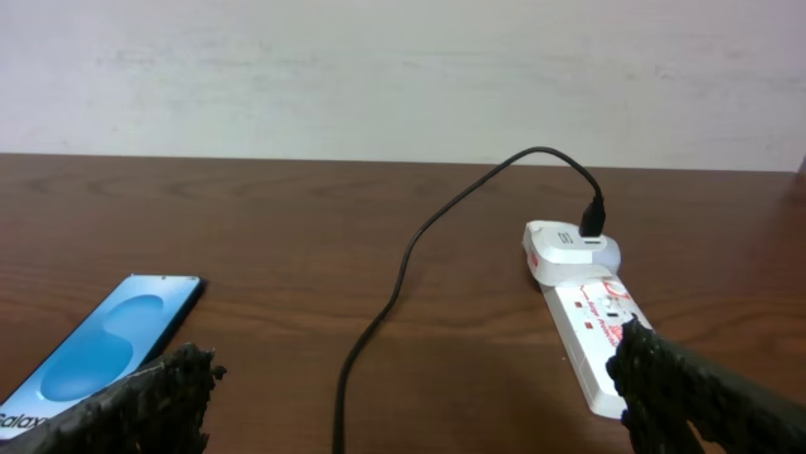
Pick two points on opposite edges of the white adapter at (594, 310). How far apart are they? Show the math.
Physical span ~ 6.7 cm
Edge pixels: (556, 327), (630, 295)
Span in the image = sqrt((630 - 556)**2 + (327 - 295)**2) = 81 px
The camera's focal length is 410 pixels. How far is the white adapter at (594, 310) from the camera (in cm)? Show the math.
Distance = focal length * physical span / span in the image = 410 * 6.7 / 81 = 33.9 cm
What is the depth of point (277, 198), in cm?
52.2
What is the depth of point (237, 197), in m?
0.524
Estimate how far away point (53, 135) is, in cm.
62.3
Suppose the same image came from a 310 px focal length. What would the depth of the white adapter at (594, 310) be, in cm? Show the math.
Distance = focal length * physical span / span in the image = 310 * 6.7 / 81 = 25.6 cm
